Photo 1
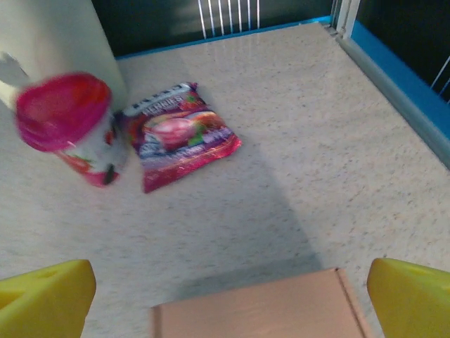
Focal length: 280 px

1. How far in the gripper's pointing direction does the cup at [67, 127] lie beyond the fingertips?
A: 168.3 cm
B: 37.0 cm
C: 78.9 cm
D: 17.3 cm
D
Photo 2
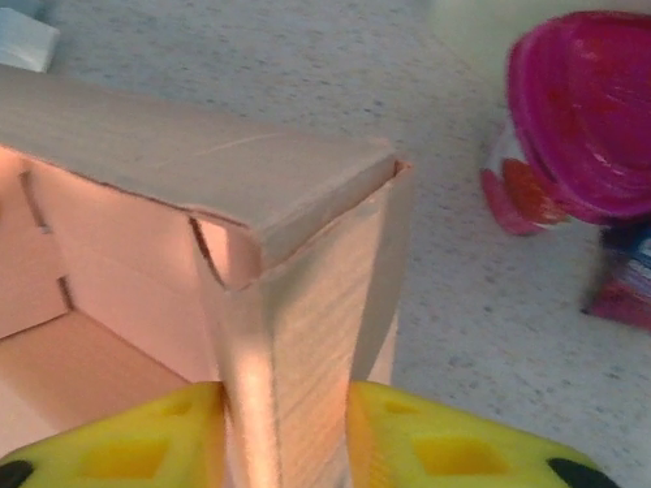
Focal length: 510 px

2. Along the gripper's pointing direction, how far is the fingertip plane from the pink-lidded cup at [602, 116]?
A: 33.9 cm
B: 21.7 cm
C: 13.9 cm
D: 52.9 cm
C
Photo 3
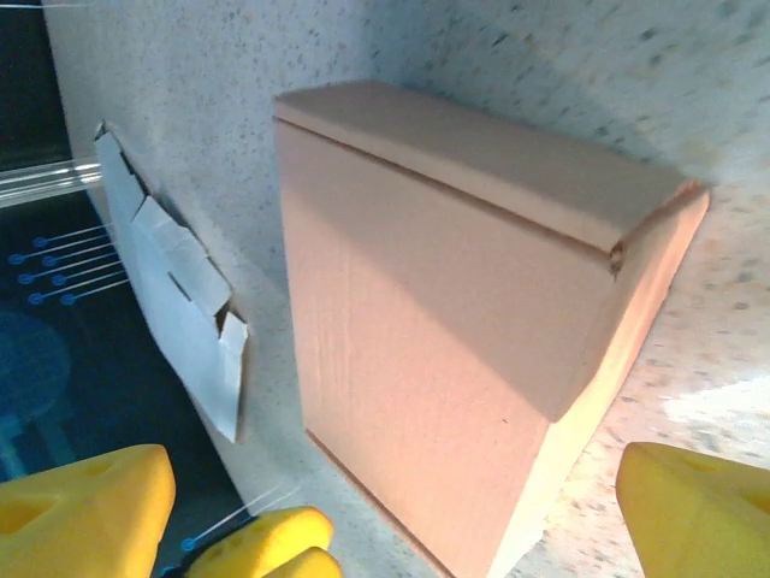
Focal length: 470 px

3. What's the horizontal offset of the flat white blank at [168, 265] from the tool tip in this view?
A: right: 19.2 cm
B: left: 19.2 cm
B
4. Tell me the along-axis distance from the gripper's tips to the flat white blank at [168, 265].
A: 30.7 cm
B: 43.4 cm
A
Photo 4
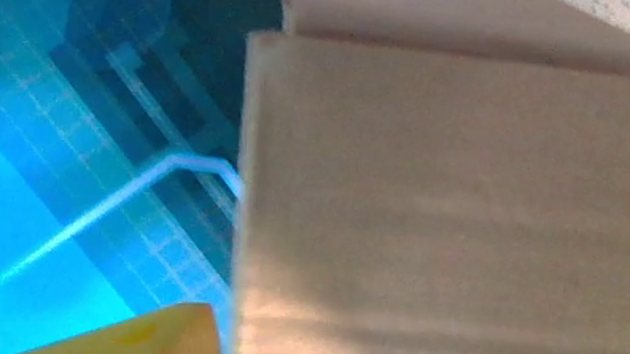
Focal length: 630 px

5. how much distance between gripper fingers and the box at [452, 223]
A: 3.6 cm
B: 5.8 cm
A
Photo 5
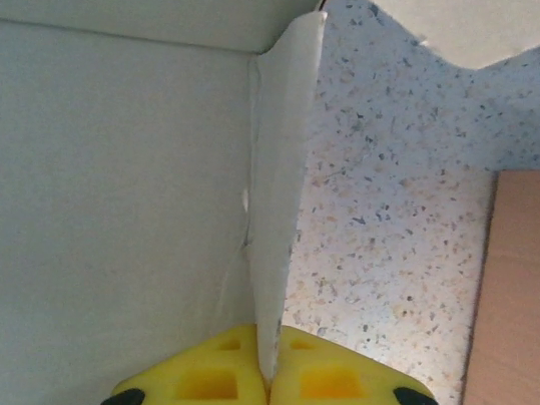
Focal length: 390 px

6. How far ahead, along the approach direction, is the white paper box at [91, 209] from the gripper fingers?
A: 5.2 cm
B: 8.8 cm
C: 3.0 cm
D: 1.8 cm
D
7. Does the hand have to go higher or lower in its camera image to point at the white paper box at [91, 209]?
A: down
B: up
B
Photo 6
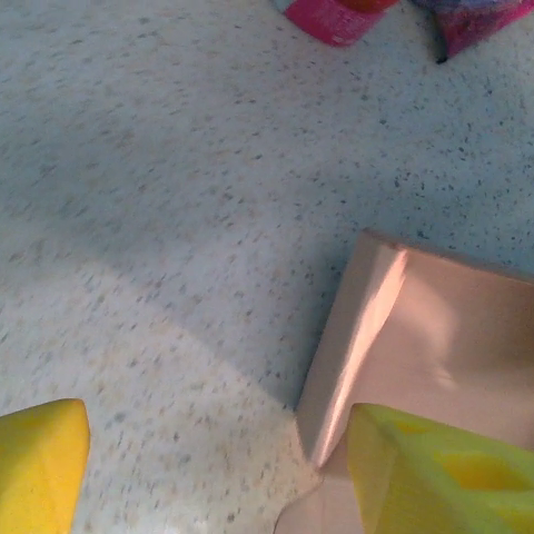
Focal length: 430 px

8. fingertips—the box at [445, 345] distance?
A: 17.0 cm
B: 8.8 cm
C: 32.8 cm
A
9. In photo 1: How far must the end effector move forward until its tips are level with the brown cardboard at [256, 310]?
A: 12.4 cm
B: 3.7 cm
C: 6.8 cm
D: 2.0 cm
C
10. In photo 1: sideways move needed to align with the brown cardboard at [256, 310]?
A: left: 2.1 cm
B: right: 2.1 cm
B
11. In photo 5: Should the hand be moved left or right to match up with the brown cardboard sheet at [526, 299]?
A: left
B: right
B
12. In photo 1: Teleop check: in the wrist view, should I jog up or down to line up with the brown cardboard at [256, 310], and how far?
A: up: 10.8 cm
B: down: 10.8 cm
B
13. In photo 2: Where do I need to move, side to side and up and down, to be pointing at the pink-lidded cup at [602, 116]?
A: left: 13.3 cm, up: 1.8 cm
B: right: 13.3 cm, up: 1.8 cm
B
